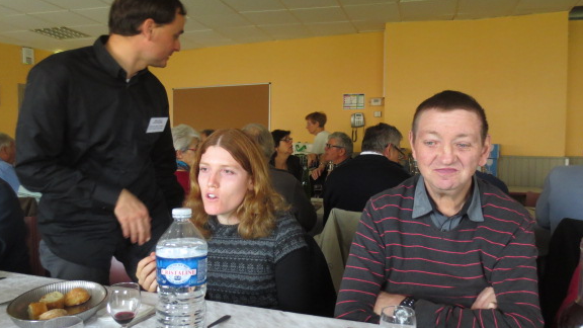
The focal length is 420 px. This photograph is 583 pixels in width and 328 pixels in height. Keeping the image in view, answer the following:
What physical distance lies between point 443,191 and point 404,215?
6.1 inches

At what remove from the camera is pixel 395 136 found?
3.36m

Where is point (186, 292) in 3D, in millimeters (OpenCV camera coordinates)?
(-267, 327, 1068)

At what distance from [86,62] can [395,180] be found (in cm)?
190

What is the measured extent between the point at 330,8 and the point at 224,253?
4891mm

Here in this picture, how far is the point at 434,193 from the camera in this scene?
1.38 metres

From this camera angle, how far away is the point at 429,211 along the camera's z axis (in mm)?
1364

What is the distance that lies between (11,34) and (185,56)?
2915 millimetres

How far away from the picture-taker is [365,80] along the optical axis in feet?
22.8

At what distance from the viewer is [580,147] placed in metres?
6.02

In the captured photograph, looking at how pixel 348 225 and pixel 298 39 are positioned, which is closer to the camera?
pixel 348 225

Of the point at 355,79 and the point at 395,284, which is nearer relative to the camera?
the point at 395,284

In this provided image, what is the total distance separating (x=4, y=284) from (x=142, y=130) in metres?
0.78

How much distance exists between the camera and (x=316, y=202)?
3795 mm

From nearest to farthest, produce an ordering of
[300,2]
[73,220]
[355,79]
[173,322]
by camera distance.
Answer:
[173,322] → [73,220] → [300,2] → [355,79]

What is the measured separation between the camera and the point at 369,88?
273 inches

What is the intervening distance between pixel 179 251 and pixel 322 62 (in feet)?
21.6

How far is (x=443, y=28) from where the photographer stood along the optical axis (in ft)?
20.0

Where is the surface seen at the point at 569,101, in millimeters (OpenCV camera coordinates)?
(4101, -918, 6048)

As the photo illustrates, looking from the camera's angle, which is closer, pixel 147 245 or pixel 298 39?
pixel 147 245

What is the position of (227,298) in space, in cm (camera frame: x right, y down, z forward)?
(-23, 48, 148)

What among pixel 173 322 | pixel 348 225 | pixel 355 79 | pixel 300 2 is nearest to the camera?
pixel 173 322

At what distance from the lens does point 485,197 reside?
4.51ft
